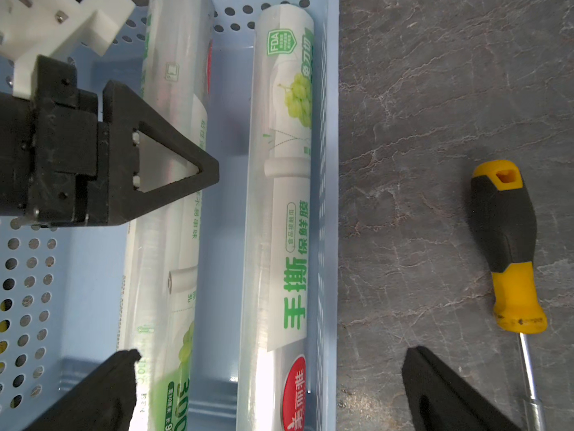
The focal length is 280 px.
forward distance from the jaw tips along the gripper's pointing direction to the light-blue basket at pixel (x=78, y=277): 0.147 metres
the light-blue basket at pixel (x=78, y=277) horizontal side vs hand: Left
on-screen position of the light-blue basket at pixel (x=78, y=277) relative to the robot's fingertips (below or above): Above
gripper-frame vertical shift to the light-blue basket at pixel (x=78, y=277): Down 0.079 metres
